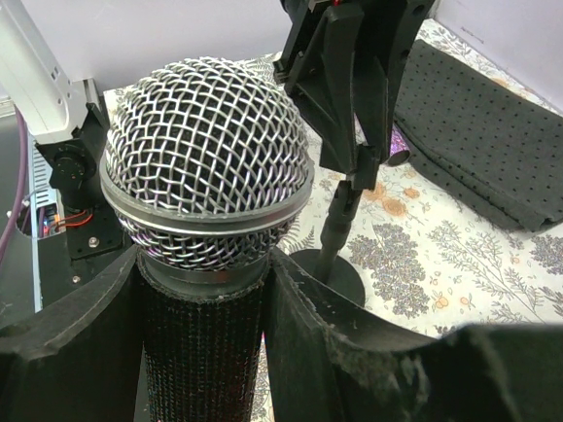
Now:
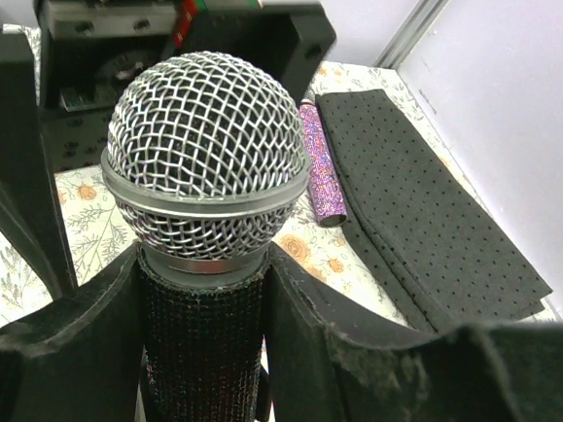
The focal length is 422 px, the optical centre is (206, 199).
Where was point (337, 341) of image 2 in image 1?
on the gripper
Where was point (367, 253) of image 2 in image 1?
[436, 176]
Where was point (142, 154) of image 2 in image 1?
moved
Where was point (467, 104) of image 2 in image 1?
[508, 23]
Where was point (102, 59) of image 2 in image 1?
hidden
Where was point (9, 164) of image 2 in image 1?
moved
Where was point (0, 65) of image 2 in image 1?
moved
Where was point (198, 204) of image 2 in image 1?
moved
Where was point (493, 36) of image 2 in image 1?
out of view
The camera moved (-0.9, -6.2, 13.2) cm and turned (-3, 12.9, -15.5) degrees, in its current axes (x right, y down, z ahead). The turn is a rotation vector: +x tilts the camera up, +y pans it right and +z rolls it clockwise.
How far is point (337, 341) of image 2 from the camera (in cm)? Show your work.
Match in image 1: it moves with the camera, so can't triangulate
Estimated depth ≈ 6.3 cm
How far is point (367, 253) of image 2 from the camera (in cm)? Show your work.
Match in image 1: (436, 176)
Lens distortion: small
With the camera's turn undone = (436, 176) rotated by (3, -12.9, 15.5) degrees = (326, 202)
Disparity in y = 202 − 253 = -51 px
Pixels from centre = 202 − 199 = 3 px
Depth = (focal length × move down − pixels from centre × move ahead) ÷ disparity = (422 × (-6.2) − 3 × 13.2) ÷ (-51) = (-2616.4 − 39.6) ÷ (-51) = -2656 ÷ (-51) = 52.1 cm
